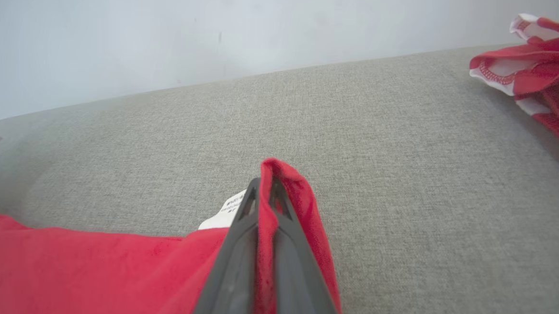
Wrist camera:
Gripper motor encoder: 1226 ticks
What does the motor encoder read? 1226 ticks
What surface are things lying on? A grey, textured surface
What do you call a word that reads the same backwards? A palindrome
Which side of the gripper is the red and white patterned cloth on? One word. Right
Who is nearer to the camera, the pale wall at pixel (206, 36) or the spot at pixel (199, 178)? The spot at pixel (199, 178)
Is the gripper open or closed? Closed on some fabric
